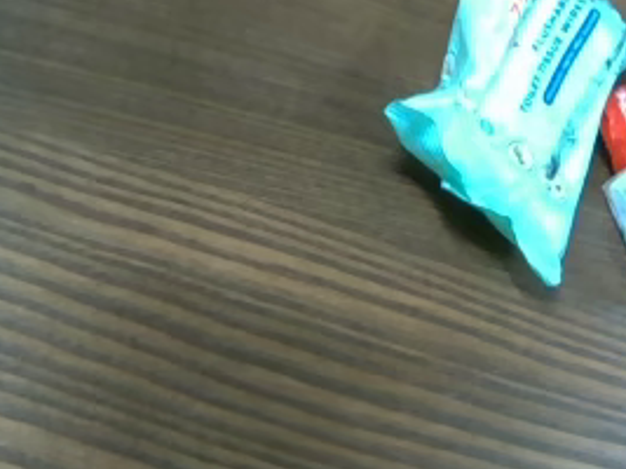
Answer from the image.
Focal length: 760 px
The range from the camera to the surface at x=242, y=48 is 27.9 cm.
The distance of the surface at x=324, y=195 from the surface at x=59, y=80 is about 9.9 cm.
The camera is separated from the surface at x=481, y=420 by 25.7 cm.
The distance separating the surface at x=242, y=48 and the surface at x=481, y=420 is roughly 15.5 cm.
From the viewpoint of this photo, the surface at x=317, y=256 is 25.9 cm away.
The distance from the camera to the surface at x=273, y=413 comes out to 23.5 cm.
